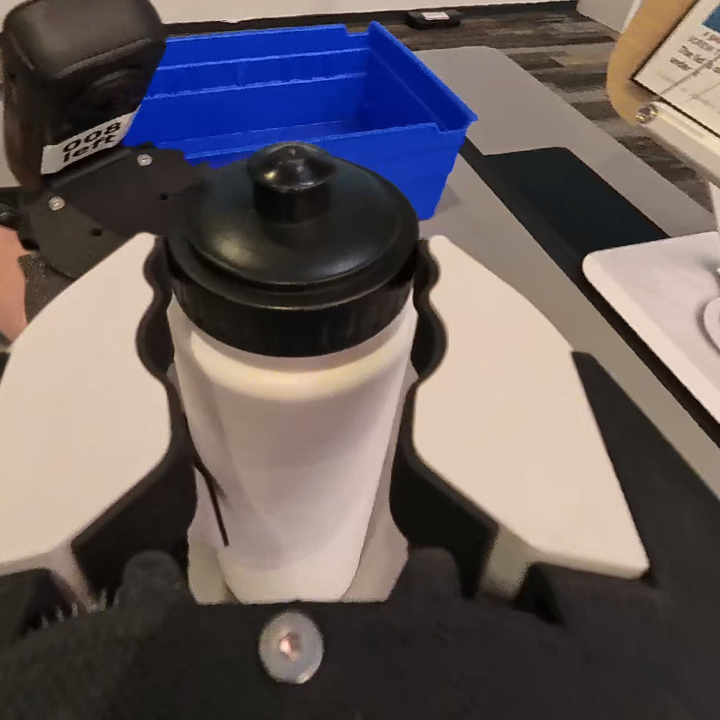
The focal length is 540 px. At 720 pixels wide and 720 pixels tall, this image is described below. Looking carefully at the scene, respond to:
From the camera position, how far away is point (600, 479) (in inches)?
3.07

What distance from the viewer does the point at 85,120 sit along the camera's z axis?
0.527 feet

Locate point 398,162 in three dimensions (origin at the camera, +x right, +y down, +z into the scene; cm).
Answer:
(2.8, -15.6, 40.2)

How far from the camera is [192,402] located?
15.4 cm

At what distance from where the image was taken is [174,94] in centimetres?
46.9

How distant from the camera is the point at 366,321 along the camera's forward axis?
0.418 feet

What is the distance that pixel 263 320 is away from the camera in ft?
0.389

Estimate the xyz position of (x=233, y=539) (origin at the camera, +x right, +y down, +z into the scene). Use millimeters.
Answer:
(-47, 60, 203)

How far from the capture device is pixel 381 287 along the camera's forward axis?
122mm

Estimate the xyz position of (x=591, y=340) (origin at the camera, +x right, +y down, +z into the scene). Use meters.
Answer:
(0.160, -0.021, 0.409)

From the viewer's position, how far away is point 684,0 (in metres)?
0.333

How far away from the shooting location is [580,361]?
0.095 meters
